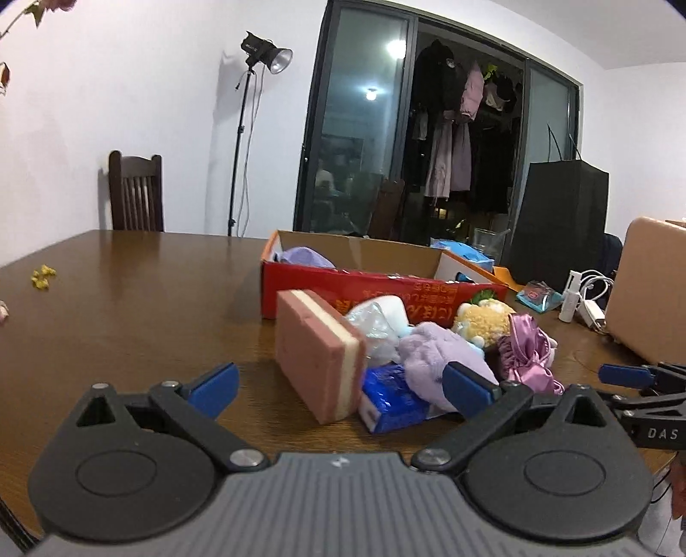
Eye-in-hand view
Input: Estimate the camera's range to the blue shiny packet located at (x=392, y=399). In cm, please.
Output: 21.8 cm
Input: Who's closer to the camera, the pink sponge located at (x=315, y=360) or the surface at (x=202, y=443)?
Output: the surface at (x=202, y=443)
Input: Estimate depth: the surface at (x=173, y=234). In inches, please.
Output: 29.3 in
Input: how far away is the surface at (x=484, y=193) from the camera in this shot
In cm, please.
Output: 321.9 cm
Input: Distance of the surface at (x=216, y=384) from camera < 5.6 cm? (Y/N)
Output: N
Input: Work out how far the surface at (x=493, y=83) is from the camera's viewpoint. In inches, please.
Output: 95.1 in
